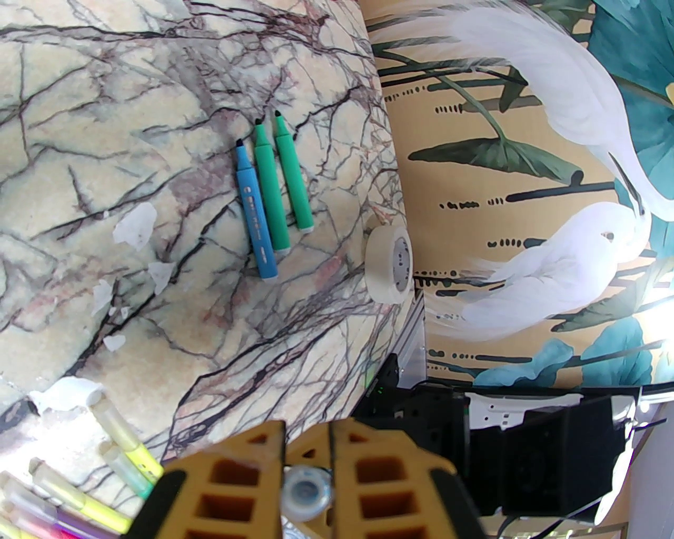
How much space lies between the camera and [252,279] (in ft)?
0.973

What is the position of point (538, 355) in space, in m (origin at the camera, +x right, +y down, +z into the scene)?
(0.540, 0.224, 0.654)

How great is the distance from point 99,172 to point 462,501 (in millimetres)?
223

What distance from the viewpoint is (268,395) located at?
1.020ft

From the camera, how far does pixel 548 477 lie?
0.245 feet

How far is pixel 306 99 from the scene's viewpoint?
0.365 metres

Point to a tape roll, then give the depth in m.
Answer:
(389,263), 0.470 m

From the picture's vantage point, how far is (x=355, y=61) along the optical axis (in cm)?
47.7

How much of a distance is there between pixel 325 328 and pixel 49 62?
370mm

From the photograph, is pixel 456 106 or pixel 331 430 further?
pixel 456 106

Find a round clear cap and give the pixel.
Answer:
[306, 492]

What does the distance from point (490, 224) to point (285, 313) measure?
1.614 ft

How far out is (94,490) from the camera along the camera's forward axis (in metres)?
0.156

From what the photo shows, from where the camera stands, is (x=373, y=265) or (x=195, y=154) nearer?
(x=195, y=154)

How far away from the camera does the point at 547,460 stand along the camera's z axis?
79 millimetres

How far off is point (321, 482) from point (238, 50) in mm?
322

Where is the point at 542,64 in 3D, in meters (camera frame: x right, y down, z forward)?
(0.429, -0.352, 0.441)

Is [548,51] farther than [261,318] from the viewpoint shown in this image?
Yes

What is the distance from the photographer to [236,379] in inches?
10.88
